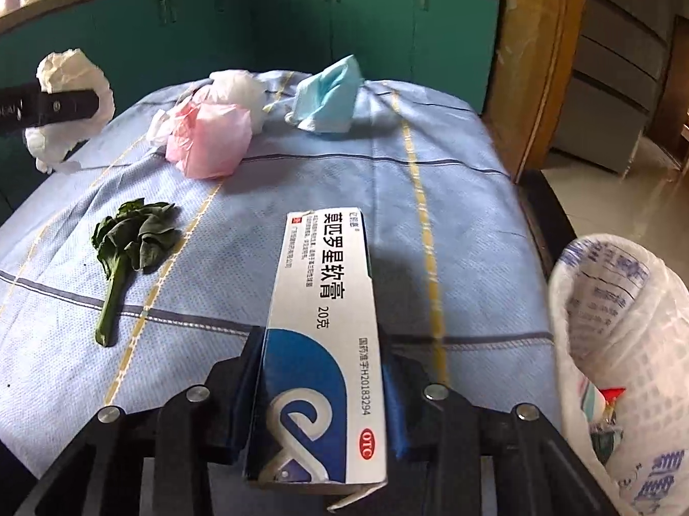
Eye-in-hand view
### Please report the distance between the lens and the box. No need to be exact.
104 millimeters.

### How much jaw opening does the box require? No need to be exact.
39 millimeters.

